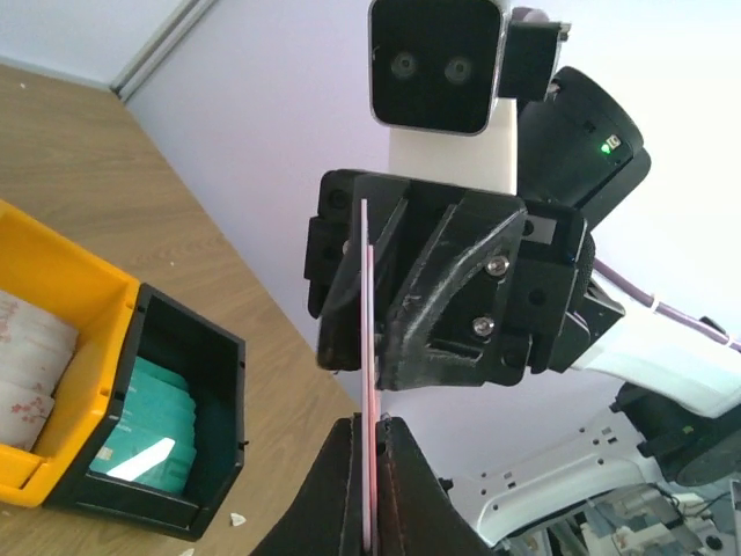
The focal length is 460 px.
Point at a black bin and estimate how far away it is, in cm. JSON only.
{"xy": [166, 335], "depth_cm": 43.7}
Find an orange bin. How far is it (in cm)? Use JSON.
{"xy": [48, 269], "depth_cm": 36.3}
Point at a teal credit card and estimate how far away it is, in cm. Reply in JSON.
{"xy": [140, 456], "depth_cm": 36.5}
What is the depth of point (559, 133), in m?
0.21
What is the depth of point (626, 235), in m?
0.65
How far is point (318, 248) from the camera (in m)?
0.18
